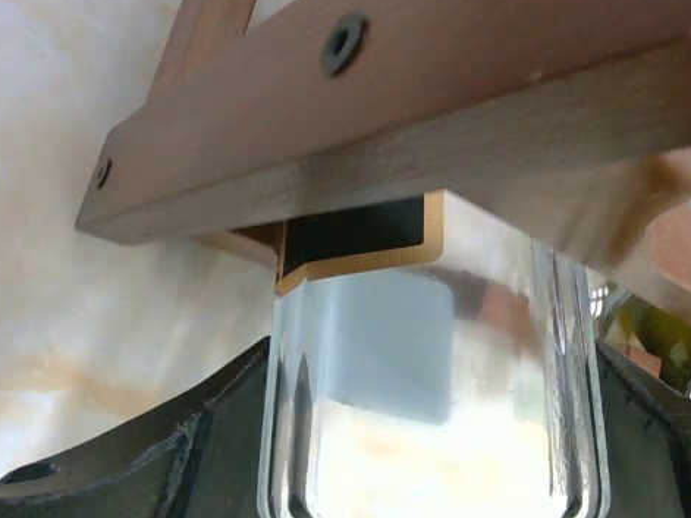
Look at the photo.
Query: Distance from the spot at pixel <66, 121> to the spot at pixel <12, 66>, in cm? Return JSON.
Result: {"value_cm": 1.7}
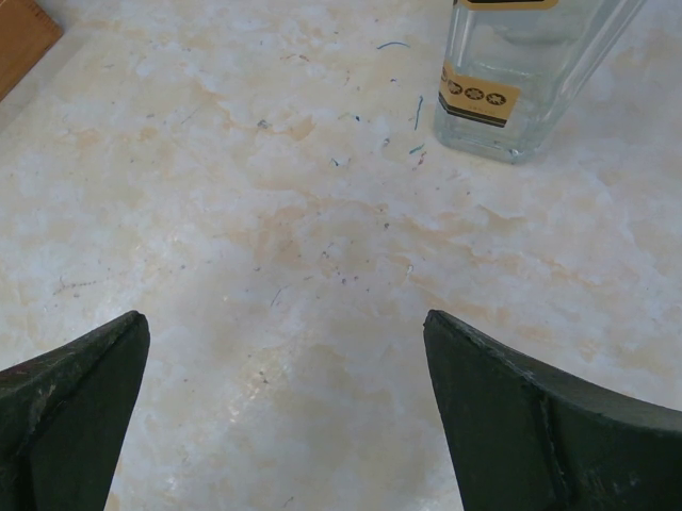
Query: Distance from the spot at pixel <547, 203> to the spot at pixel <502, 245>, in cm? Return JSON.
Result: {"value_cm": 3.6}
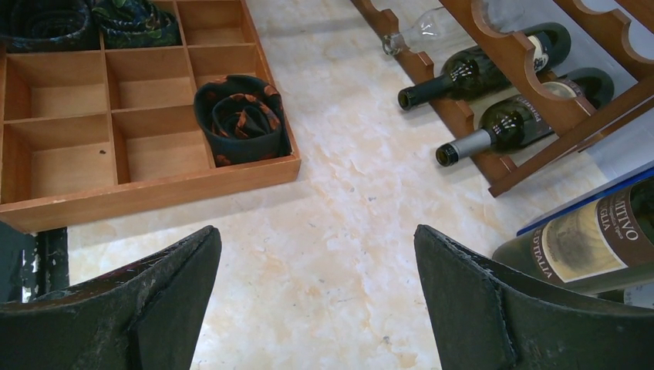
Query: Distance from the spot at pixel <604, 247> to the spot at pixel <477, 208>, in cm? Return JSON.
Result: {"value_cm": 17.1}
